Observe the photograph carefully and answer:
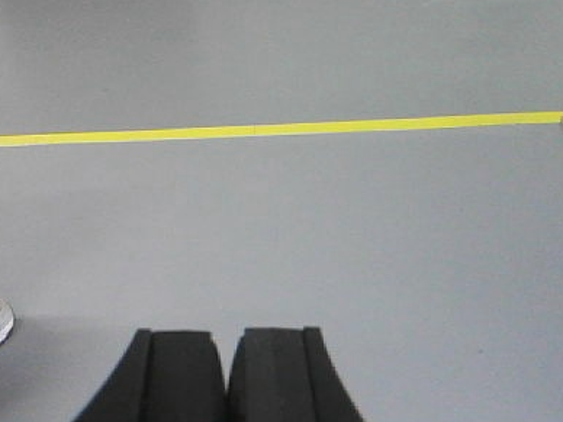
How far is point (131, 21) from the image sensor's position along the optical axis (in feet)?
8.213

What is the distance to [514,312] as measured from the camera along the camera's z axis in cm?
131.8

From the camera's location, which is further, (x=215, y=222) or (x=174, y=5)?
(x=174, y=5)

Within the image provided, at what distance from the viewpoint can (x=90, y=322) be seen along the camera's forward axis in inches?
52.82

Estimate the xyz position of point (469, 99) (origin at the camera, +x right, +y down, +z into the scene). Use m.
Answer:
(0.490, -0.294, 1.930)

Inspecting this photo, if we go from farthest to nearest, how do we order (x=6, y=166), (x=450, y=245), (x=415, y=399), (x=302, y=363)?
1. (x=6, y=166)
2. (x=450, y=245)
3. (x=415, y=399)
4. (x=302, y=363)

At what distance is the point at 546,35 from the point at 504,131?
1.891ft

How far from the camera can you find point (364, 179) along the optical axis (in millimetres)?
1669

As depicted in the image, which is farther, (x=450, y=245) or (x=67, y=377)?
(x=450, y=245)

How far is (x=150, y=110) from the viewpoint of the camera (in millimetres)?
1986

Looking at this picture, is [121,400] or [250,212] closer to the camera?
[121,400]

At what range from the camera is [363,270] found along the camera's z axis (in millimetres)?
1421

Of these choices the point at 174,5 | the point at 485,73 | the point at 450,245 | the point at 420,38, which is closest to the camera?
the point at 450,245

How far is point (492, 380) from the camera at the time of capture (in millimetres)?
1200

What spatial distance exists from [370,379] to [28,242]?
0.798 metres

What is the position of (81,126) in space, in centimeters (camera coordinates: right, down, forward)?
(-54.5, -23.0, 193.2)

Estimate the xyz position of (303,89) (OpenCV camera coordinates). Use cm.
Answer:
(6.3, -34.3, 202.8)

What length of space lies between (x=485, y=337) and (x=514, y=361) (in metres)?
0.066

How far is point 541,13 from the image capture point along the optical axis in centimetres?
233.5

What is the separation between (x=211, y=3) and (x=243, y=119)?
2.778 ft

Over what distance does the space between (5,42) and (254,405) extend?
8.431ft

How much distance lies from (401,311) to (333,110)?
749mm

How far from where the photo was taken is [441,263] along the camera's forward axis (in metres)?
1.431
